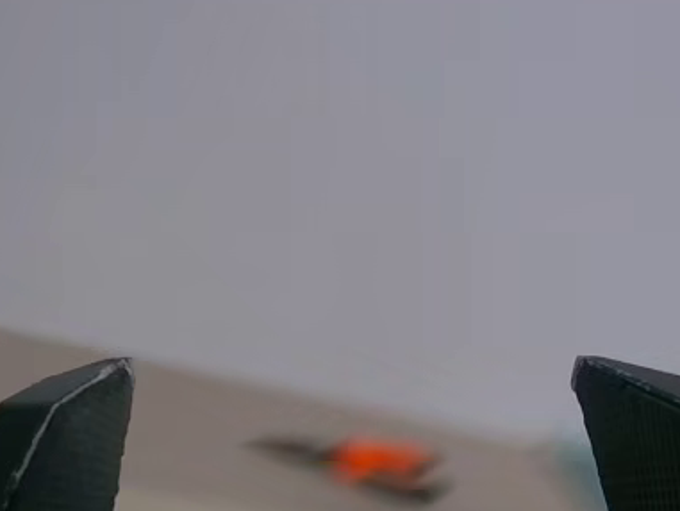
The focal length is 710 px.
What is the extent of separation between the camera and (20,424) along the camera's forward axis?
0.068m

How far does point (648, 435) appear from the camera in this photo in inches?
3.27

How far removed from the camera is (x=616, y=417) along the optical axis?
9.2cm

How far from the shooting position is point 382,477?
0.584m

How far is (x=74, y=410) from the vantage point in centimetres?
7.6

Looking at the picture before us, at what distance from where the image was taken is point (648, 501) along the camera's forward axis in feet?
0.271
